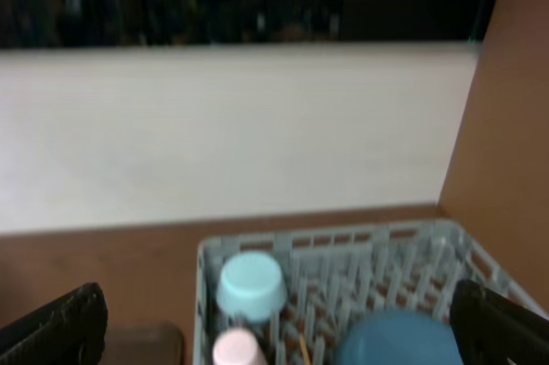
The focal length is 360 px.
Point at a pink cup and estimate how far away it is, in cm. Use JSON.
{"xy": [237, 356], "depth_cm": 43.4}
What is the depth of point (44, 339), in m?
0.071
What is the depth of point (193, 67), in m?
0.666
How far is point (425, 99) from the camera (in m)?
0.766
